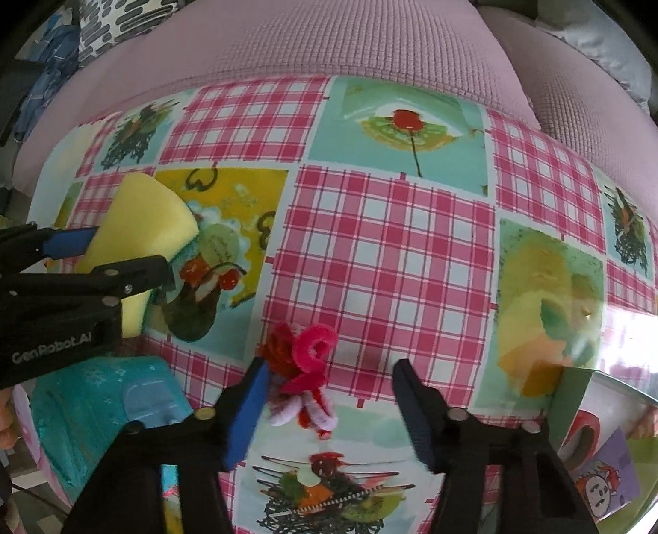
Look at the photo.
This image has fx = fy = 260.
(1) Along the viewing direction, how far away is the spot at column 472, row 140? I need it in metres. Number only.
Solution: 0.147
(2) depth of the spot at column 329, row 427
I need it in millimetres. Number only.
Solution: 107
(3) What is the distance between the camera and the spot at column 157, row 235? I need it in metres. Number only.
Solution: 0.124
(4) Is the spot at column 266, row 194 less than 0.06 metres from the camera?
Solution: no
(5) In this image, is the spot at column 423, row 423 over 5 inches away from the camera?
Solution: no
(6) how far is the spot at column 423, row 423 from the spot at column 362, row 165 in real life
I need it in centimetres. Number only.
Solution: 13.7
